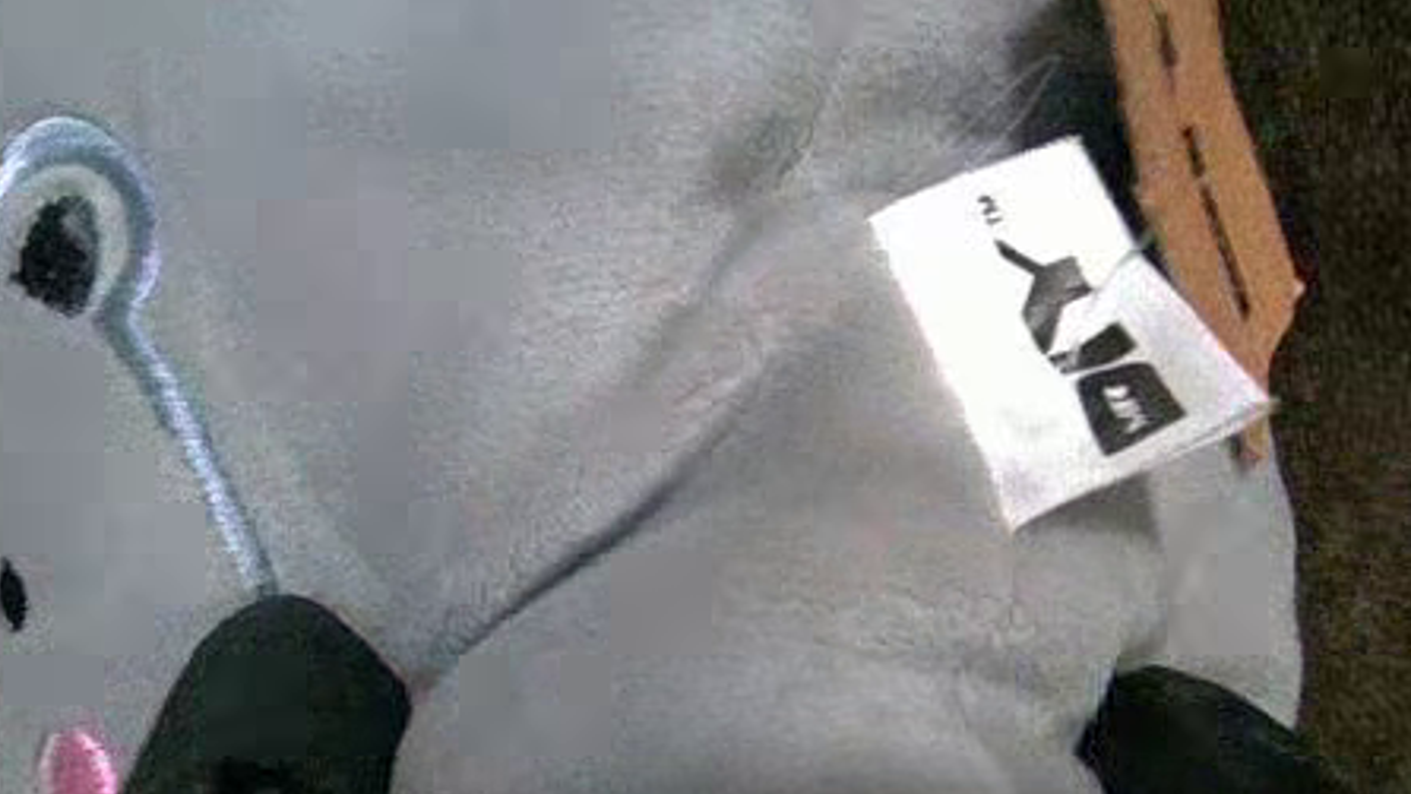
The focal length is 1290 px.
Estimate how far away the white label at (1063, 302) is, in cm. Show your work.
Physical span: about 2.4 cm
Edge pixels: (997, 161), (1142, 471)
Span in pixels = sqrt((1142 - 997)^2 + (471 - 161)^2) = 342 px
Distance from the camera = focal length * physical span / span in pixels = 1290 * 2.4 / 342 = 9.1 cm
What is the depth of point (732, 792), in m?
0.07
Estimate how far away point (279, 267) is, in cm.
9.8
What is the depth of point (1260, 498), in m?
0.10
